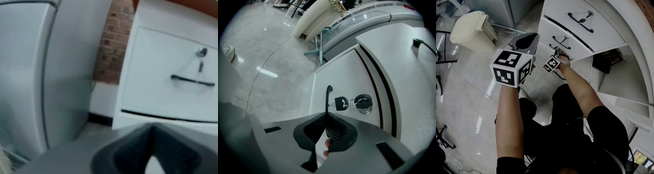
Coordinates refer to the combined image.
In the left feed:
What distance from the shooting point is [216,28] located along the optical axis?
5.41 inches

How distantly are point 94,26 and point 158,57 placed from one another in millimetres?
525

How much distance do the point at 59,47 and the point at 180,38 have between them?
0.391 m

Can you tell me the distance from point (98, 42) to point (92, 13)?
23.7 centimetres

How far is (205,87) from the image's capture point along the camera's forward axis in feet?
0.586

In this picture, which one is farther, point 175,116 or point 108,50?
point 108,50

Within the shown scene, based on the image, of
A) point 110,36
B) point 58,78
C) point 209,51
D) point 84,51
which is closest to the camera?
point 209,51

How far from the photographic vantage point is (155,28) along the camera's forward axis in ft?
0.610

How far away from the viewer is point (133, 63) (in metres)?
0.216

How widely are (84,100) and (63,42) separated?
18.30 inches

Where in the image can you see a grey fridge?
(28, 30)

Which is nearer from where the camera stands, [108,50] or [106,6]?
[106,6]

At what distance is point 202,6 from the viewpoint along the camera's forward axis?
12.3cm

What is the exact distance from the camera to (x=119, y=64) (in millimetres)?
825

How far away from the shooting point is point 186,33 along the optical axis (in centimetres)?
16.7

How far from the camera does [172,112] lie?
0.214 metres

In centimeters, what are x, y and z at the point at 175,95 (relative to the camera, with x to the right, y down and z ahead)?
(14.1, 2.2, 20.3)

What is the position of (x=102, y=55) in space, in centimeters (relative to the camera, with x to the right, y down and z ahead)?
(-6.0, -24.1, 84.3)
